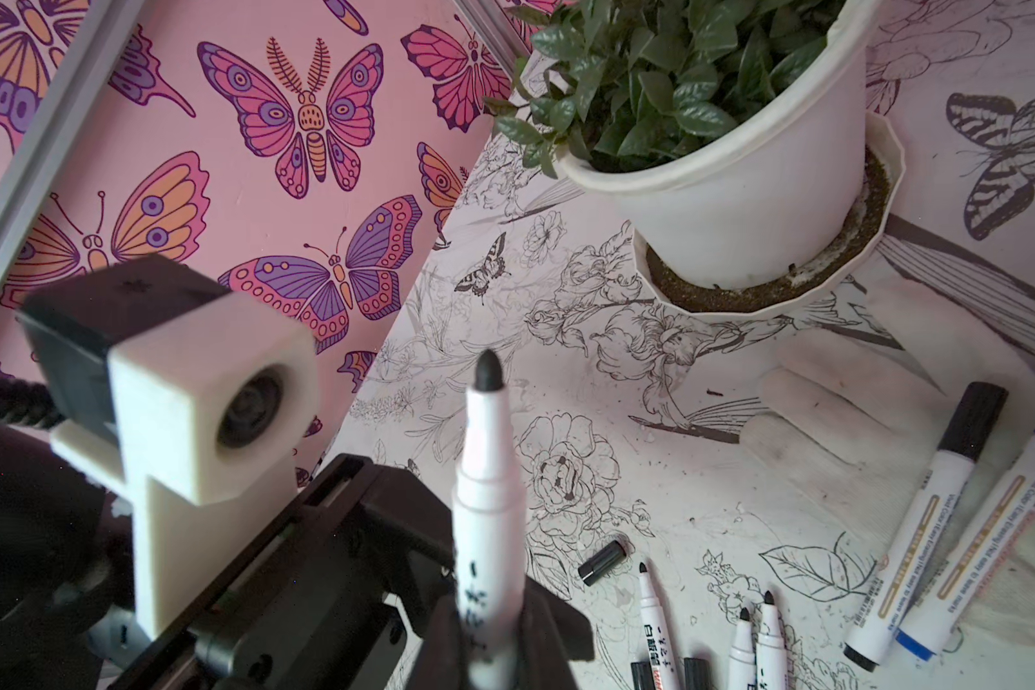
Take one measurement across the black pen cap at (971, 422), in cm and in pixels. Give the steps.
Physical span ≈ 3.4 cm
Opposite edges: (957, 453), (991, 383)
Span in the image = √((991 - 957)² + (453 - 383)²) = 78 px
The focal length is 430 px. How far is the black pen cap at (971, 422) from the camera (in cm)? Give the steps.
Depth = focal length × physical span / span in the image = 430 × 3.4 / 78 = 18.7 cm
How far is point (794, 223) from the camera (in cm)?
25.3
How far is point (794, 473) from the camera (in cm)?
25.2
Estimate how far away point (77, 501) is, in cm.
14.1
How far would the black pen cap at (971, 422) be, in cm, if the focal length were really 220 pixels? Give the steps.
Depth = focal length × physical span / span in the image = 220 × 3.4 / 78 = 9.6 cm
